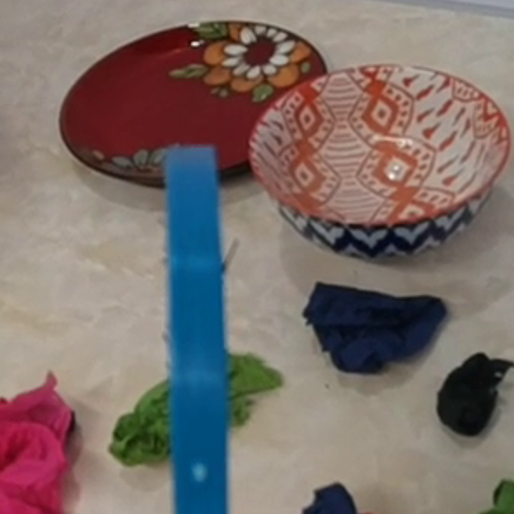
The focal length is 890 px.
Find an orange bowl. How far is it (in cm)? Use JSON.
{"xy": [379, 157], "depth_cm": 44.5}
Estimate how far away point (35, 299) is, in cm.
44.2
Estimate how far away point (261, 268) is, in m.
0.428
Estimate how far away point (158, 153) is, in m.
0.499
